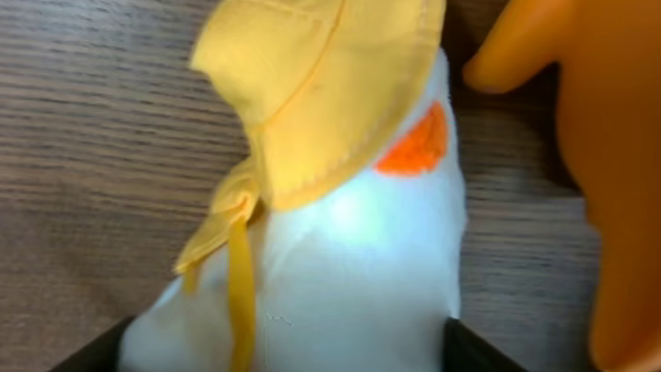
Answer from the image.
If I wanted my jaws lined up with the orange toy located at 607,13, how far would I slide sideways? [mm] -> Right: 62 mm.
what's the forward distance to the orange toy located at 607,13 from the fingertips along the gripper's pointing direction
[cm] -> ~1.9 cm.
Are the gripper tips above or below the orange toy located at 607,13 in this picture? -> Below.
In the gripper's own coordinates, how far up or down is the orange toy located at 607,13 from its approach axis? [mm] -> Up: 66 mm.
